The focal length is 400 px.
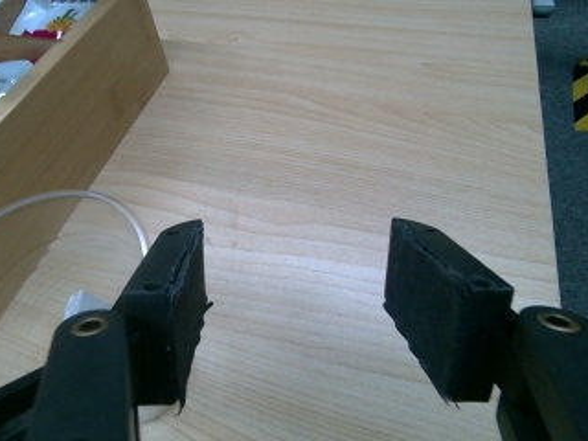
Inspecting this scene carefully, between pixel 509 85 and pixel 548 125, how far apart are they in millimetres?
1100

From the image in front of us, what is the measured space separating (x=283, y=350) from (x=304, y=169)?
115mm

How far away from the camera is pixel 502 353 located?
0.072 metres

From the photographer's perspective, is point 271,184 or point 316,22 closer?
point 271,184

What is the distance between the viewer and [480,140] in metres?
0.267

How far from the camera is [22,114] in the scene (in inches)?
7.59

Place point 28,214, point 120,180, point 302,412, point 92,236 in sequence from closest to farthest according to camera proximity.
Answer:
point 302,412 < point 28,214 < point 92,236 < point 120,180

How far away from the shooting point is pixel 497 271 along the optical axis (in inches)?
8.47

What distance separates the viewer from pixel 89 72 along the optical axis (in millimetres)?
233

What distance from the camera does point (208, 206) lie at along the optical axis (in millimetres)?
243

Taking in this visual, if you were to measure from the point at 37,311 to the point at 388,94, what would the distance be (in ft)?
0.874

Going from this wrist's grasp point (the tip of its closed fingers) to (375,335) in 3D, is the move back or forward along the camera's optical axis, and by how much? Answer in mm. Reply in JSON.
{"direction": "forward", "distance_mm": 85}

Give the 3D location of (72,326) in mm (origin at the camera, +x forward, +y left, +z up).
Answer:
(63, 36, -17)

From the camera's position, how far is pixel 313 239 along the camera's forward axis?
229 mm

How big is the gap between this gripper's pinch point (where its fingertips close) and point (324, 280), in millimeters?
106

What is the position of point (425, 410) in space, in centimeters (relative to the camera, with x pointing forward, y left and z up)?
(17.8, -5.7, -8.3)

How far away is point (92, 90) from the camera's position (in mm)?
239

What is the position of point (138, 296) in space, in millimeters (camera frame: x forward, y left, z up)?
(67, 27, -13)

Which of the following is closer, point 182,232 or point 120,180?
point 182,232

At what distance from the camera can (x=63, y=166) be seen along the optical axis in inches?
8.96

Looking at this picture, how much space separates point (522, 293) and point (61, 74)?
27.1 cm

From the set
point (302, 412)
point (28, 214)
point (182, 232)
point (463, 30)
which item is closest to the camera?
point (182, 232)

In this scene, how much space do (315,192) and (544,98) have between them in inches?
52.30

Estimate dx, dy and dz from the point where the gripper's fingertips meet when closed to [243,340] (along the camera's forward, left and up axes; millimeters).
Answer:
(84, 25, -53)

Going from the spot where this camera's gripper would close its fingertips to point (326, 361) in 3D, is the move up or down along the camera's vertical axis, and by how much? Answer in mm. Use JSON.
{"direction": "down", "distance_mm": 60}

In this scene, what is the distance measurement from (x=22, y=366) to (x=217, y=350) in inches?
3.86

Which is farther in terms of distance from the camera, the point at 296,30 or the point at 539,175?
the point at 296,30
